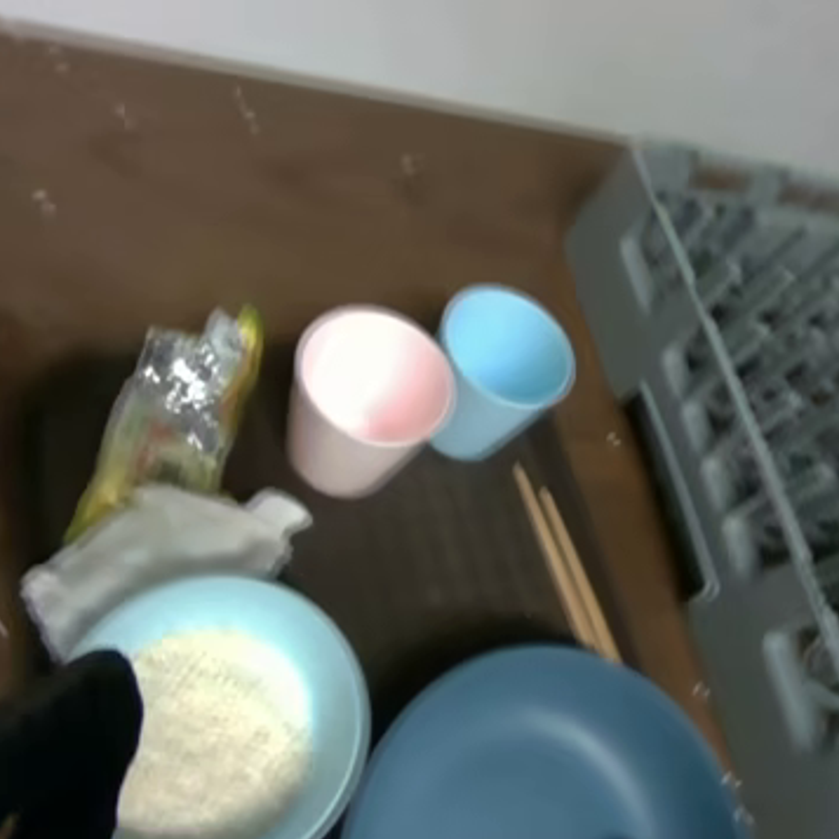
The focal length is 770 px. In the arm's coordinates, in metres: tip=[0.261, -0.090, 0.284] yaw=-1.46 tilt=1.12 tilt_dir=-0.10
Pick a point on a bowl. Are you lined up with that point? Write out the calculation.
Bowl: pixel (231, 715)
Where the gripper would land if lowered vertically: below the image
Offset right in the image ≈ -0.008 m
Offset up in the image ≈ 0.059 m
Image right, in the arm's axes = (cos(yaw), sin(yaw)) = (cos(-1.46), sin(-1.46)) = (0.111, -0.994)
Image up, in the arm's axes = (-sin(yaw), cos(yaw)) = (0.994, 0.111)
Move = offset right × image right + offset up × image up = -0.008 × (0.111, -0.994) + 0.059 × (0.994, 0.111) = (0.058, 0.015) m
Goal = tip + move = (0.261, -0.090) + (0.058, 0.015) = (0.319, -0.075) m
Distance to move = √(0.058² + 0.015²) = 0.060 m
Lined up (within 0.02 m)? 0.060 ≥ 0.02, so no
